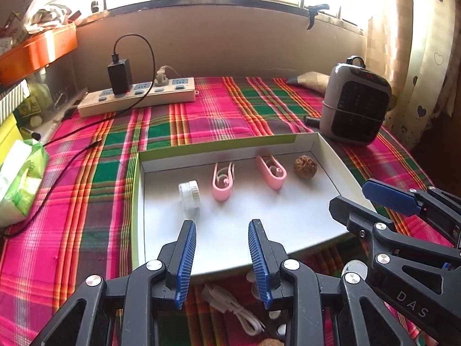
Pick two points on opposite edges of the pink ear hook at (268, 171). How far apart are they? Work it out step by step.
Actual span ~ 2.6 cm
Edge pixels: (262, 177), (279, 163)
Span in pixels = sqrt((279 - 262)**2 + (177 - 163)**2) = 22 px
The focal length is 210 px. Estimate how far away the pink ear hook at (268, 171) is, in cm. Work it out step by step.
Distance from the camera = focal length * actual span / span in pixels = 210 * 2.6 / 22 = 24.8 cm
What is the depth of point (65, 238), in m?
0.175
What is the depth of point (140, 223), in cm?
18.4
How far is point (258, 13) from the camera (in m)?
0.423
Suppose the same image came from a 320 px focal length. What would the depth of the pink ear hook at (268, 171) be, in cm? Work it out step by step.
Distance from the camera = focal length * actual span / span in pixels = 320 * 2.6 / 22 = 37.8 cm
